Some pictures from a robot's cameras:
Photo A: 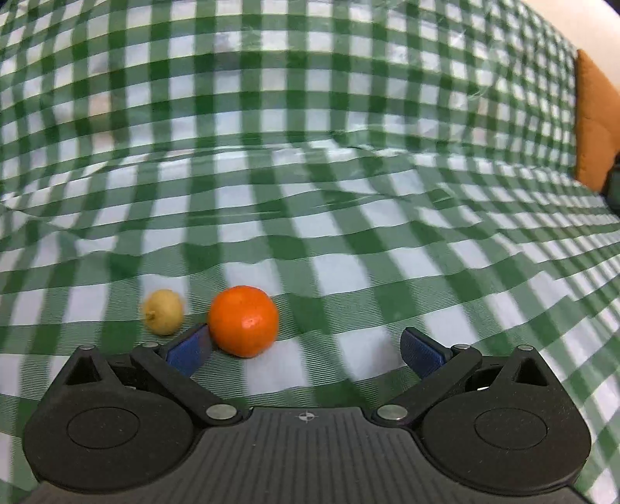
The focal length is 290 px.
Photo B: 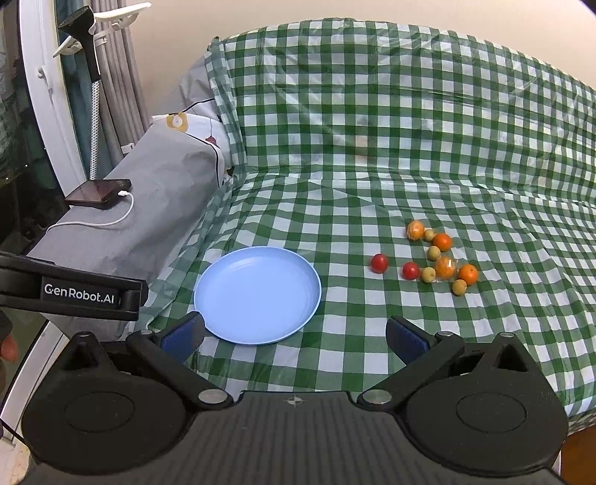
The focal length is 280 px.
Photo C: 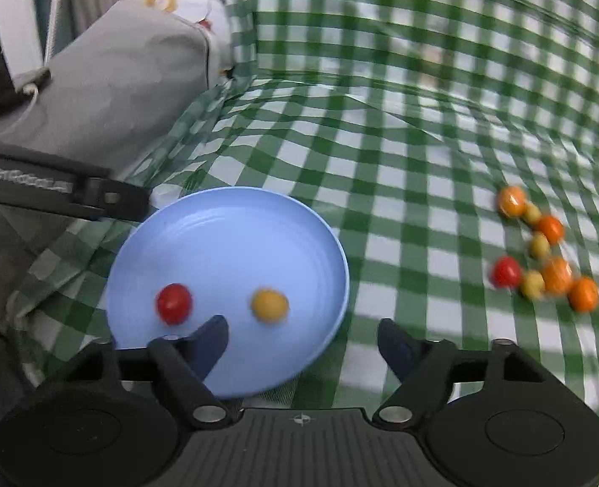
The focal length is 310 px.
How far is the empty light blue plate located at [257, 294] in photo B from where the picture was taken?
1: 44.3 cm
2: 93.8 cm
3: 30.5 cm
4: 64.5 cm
1
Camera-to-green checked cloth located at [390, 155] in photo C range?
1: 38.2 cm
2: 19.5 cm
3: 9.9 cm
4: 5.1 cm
1
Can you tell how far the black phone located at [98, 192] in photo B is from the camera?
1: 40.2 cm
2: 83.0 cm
1
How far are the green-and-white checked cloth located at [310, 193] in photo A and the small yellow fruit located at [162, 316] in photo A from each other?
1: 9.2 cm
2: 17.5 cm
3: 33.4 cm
2
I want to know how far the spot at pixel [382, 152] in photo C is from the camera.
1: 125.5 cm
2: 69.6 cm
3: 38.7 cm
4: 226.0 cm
3
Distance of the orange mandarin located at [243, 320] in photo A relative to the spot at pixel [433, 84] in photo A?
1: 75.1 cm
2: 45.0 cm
2
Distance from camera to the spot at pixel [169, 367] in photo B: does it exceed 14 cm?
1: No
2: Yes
1
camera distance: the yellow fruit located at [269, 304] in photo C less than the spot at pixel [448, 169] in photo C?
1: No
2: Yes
2
